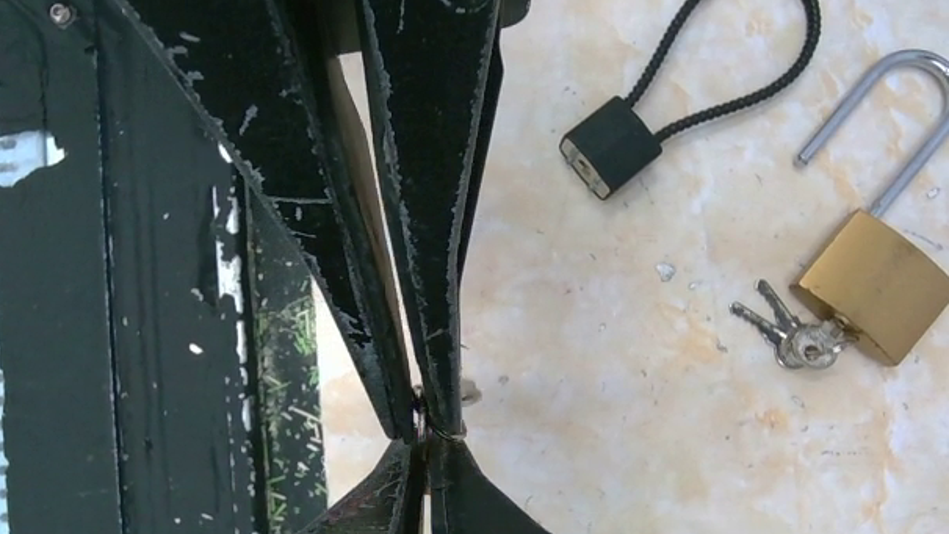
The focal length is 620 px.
Query: Which direction and how far sideways to align the fingertips with the shackle? (in centimeters)
Result: right 21.4 centimetres
Query: Current distance from fingertips to the brass padlock? (in centimeters)
Result: 22.6 centimetres
